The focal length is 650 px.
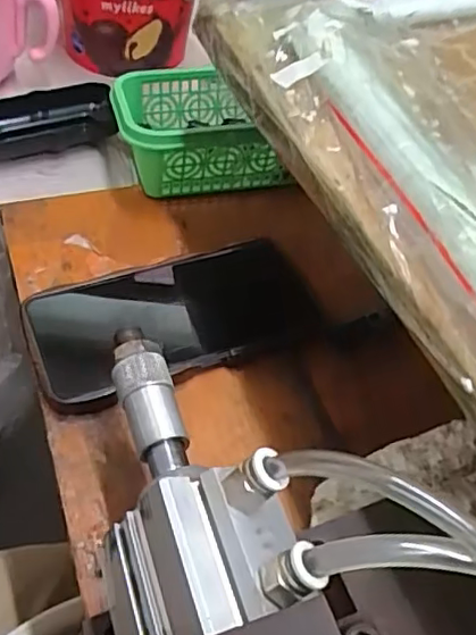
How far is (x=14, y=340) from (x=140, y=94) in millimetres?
341

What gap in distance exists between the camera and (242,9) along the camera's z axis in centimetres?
35.0

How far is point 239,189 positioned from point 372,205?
0.22 m

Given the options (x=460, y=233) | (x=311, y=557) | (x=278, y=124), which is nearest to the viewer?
(x=311, y=557)

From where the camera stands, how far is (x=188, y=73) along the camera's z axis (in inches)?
18.18

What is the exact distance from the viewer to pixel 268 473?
0.695ft

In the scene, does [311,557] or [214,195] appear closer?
[311,557]

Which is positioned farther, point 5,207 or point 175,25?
point 175,25

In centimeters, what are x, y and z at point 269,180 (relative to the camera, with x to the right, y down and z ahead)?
(2.2, -9.8, 46.1)

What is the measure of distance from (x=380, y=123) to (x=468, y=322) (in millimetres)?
100

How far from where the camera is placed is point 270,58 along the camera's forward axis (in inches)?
12.46

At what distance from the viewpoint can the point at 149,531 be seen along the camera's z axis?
0.712ft

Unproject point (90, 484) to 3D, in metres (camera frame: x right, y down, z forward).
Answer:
(-0.072, 0.081, 0.311)

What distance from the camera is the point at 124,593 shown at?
0.22 metres

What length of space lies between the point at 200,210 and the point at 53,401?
184 millimetres

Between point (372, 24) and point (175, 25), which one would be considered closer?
point (372, 24)

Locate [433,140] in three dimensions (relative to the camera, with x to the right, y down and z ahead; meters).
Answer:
(0.080, -0.073, 0.276)

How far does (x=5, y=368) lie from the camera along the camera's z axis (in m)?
0.66

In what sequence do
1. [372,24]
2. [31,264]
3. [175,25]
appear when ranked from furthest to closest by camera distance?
[175,25], [31,264], [372,24]

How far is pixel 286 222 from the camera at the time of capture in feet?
1.47

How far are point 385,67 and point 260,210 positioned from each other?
0.16m

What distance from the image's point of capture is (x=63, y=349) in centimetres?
53.0

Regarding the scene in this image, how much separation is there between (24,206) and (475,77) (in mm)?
281
